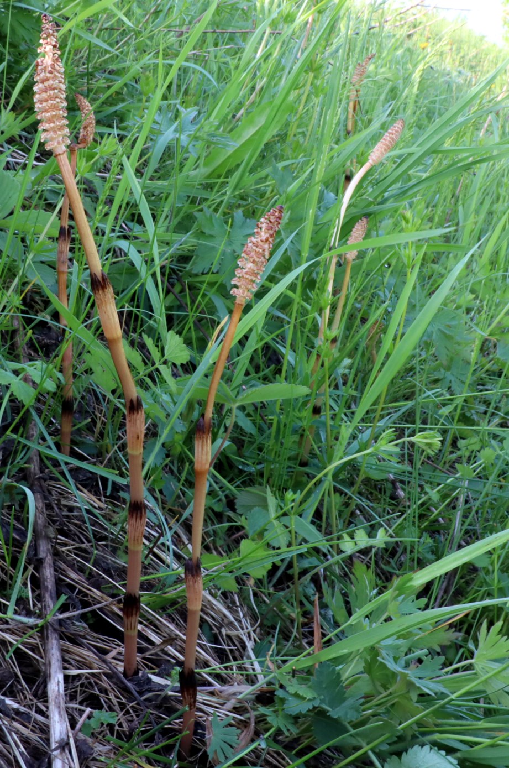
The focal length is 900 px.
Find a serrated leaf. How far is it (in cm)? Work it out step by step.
Pixel: (334, 693)
Endpoints: (317, 667), (351, 720)
Size in the image = √((351 − 317)² + (720 − 667)²) = 63 px
Physical size ≈ 2.4 cm
Distance from the camera = focal length × physical size / size in the image = 900 × 2.4 / 63 = 34.3 cm
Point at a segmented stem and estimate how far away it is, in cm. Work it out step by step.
Pixel: (203, 459)
Endpoints: (183, 755), (272, 209)
Size in the image = √((272 − 183)² + (755 − 209)²) = 553 px
Physical size ≈ 18.7 cm
Distance from the camera = focal length × physical size / size in the image = 900 × 18.7 / 553 = 30.4 cm
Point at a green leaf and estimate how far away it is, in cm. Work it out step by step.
Pixel: (407, 343)
Endpoints: (350, 428), (476, 245)
Size in the image = √((476 − 350)² + (428 − 245)²) = 222 px
Physical size ≈ 10.1 cm
Distance from the camera = focal length × physical size / size in the image = 900 × 10.1 / 222 = 40.9 cm
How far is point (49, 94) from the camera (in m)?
0.272
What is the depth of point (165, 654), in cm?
37.6
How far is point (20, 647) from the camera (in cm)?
35.0
